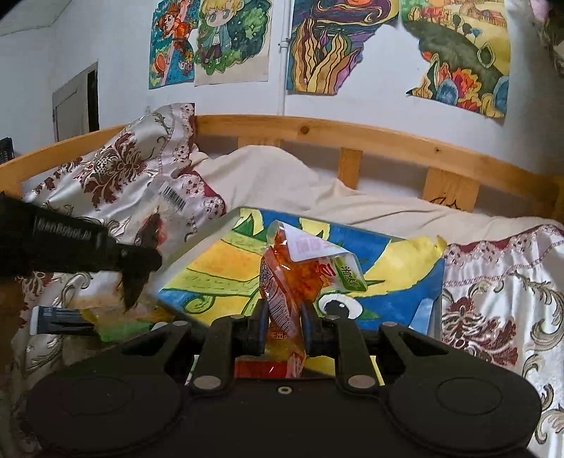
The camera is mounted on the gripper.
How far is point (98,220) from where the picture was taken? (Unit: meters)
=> Approx. 0.409 meters.
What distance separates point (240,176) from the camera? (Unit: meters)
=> Approx. 0.539 meters.
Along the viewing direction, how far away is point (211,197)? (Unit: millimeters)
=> Approx. 486 millimeters.
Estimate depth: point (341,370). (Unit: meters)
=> Approx. 0.062 meters.
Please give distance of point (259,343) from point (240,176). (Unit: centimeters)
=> Approx. 48.9 centimeters.
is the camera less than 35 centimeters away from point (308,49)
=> No.
